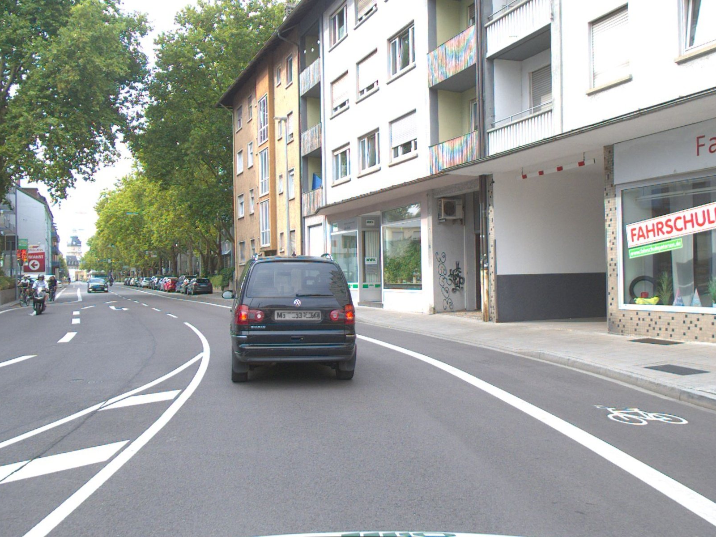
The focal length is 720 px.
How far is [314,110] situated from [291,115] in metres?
1.92

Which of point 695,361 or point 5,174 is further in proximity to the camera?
point 5,174

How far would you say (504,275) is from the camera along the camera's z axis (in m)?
19.3

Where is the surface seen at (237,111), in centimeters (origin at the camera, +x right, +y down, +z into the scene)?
(-810, -1004, 4854)

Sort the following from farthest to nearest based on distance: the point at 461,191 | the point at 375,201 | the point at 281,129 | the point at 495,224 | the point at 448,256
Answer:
the point at 281,129 → the point at 375,201 → the point at 448,256 → the point at 461,191 → the point at 495,224

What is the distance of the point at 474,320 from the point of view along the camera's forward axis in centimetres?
2011

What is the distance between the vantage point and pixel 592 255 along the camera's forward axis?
66.6 ft

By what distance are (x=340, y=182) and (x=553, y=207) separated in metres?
12.7

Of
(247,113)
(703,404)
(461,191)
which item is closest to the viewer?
(703,404)

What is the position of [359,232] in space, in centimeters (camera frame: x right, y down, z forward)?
(5, -137, 2832)

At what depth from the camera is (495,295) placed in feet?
63.1

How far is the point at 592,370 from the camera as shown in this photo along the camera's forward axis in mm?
11339

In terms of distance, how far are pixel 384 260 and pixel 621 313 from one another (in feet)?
40.0

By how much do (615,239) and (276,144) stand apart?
2710 cm

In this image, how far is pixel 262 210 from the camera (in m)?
41.8

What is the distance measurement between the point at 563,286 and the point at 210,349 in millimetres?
10063

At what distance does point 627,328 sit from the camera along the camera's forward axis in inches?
576

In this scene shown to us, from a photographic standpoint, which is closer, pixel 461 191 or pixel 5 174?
pixel 461 191

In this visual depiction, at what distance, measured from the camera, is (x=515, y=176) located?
19463mm

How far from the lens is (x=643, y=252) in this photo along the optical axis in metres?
14.1

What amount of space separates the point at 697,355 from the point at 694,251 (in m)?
3.40

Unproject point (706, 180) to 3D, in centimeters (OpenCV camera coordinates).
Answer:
(668, -161, 1381)

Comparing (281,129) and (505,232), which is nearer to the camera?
(505,232)
